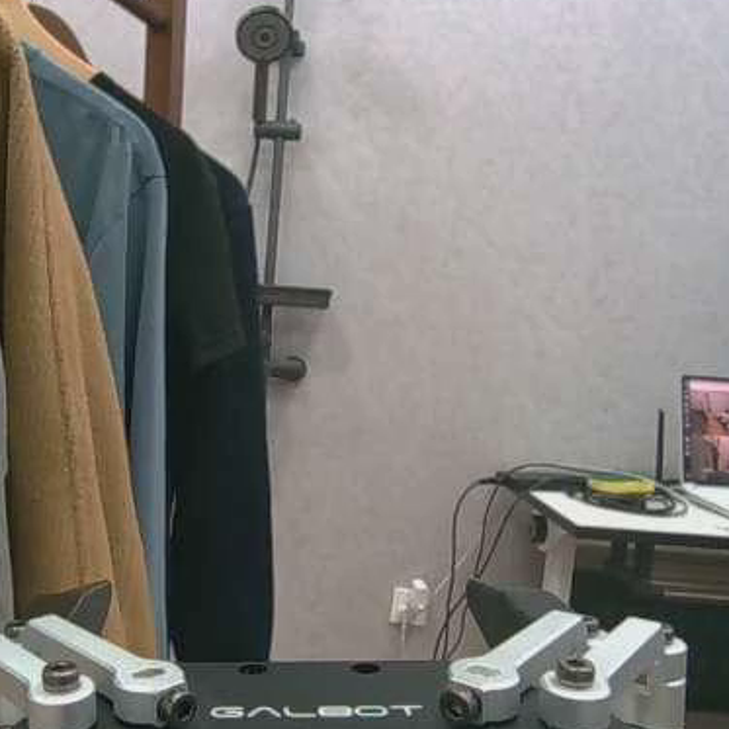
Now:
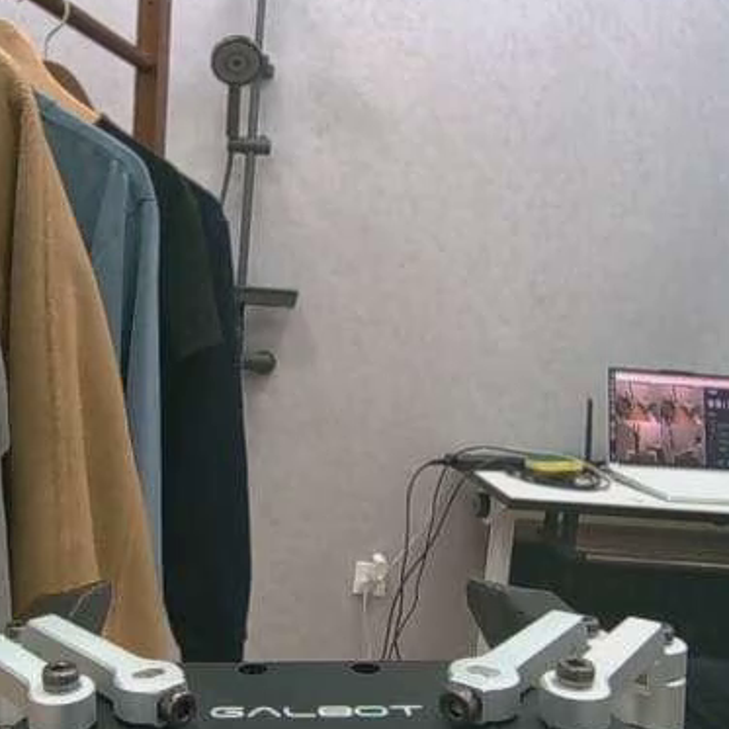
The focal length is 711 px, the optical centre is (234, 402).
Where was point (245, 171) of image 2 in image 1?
[273, 158]
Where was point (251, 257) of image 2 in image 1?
[279, 252]
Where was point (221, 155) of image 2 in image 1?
[247, 141]
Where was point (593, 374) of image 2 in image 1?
[661, 383]
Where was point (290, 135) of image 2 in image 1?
[322, 119]
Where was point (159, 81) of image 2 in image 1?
[174, 41]
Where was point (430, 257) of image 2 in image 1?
[478, 252]
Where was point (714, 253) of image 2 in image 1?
out of view
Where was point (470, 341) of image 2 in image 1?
[521, 345]
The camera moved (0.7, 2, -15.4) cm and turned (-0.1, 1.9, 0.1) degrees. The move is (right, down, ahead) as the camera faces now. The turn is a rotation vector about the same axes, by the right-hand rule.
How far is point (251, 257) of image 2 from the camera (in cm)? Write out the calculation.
Match in image 1: (279, 252)
Lens distortion: small
Without the rotation = (279, 252) rotated by (0.1, -1.9, -0.1) degrees = (255, 251)
Disparity in y = 251 - 257 = -6 px, too small to triangulate
Estimated depth ≈ 177.4 cm
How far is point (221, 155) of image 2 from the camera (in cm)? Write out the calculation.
Match in image 1: (247, 141)
Lens distortion: small
Without the rotation = (247, 141) rotated by (0.1, -1.9, -0.1) degrees = (223, 140)
Disparity in y = 140 - 155 = -15 px
Pixels from centre = 140 - 402 = -262 px
Depth = (focal length × move down - pixels from centre × move ahead) / disparity = (711 × 2 - (-262) × (-15.4)) / (-15) = (1422 - 4034.8) / (-15) = -2612.8 / (-15) = 174.2 cm
